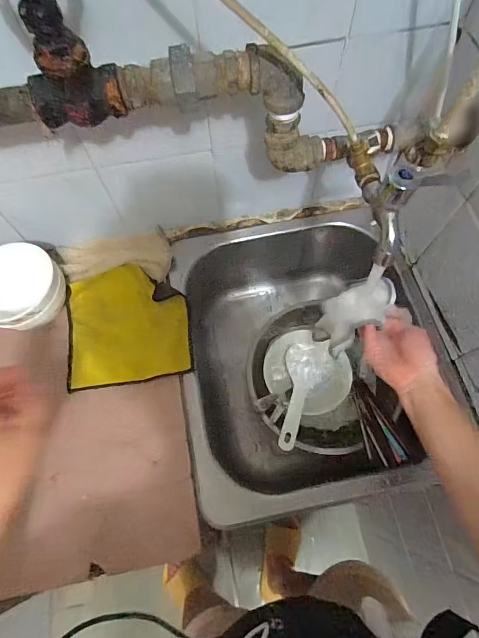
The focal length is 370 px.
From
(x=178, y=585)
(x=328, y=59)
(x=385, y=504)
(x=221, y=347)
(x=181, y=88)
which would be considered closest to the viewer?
(x=181, y=88)

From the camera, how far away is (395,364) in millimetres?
426

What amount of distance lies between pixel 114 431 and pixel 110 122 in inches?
14.73

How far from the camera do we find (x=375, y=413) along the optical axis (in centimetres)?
52.6

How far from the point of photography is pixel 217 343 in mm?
683

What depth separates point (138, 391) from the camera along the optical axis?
1.662 feet

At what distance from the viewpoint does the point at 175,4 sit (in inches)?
12.84

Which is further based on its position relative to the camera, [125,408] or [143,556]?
[125,408]

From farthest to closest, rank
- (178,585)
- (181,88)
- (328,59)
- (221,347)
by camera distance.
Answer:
(178,585) → (221,347) → (328,59) → (181,88)

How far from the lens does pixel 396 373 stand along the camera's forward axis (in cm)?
41.8

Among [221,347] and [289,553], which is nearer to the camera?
[221,347]

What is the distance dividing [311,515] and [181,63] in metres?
1.14

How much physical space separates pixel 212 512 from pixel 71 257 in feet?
1.36

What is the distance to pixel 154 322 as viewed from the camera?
530 millimetres

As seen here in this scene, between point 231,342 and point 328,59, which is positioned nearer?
point 328,59

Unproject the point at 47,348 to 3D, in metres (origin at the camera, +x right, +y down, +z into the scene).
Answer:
(-0.269, 0.042, 0.521)

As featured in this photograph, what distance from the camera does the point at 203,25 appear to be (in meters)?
0.34

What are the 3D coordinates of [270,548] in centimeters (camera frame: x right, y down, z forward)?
(8.8, 64.9, 105.1)

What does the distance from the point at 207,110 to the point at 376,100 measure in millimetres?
204

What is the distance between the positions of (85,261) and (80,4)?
327 millimetres

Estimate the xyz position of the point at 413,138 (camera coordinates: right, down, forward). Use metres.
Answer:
(0.181, -0.189, 0.387)

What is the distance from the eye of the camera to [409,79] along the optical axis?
16.69 inches

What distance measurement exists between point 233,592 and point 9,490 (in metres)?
0.96
